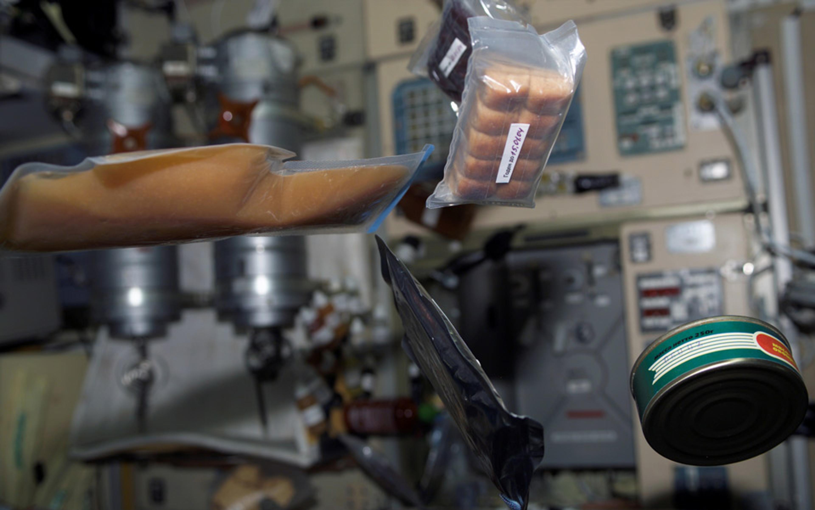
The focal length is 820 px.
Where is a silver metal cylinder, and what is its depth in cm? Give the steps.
Location: (271, 122)
Opposite edges: (262, 34), (262, 325)
Size in the image = 325 − 34 = 291 px
True size ≈ 34.9 cm
Distance from the camera = focal length × true size / size in the image = 820 × 34.9 / 291 = 98.3 cm
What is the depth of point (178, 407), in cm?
108.7
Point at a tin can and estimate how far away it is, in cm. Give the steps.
Location: (717, 390)
Opposite edges: (637, 402), (802, 379)
Size in the image = √((802 − 637)² + (402 − 379)²) = 167 px
True size ≈ 10.3 cm
Distance from the camera = focal length × true size / size in the image = 820 × 10.3 / 167 = 50.6 cm
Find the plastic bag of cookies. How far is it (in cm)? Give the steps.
Location: (510, 112)
Opposite edges: (474, 202), (569, 21)
Size in the image = √((569 − 474)² + (202 − 21)²) = 204 px
True size ≈ 12.9 cm
Distance from the camera = focal length × true size / size in the image = 820 × 12.9 / 204 = 51.9 cm
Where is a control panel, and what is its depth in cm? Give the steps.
Location: (556, 346)
Opposite edges: (517, 250), (606, 467)
Size in the image = √((606 − 517)² + (467 − 250)²) = 235 px
True size ≈ 28.5 cm
Distance from the camera = focal length × true size / size in the image = 820 × 28.5 / 235 = 99.4 cm
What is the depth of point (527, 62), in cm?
50.9
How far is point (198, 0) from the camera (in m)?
1.213
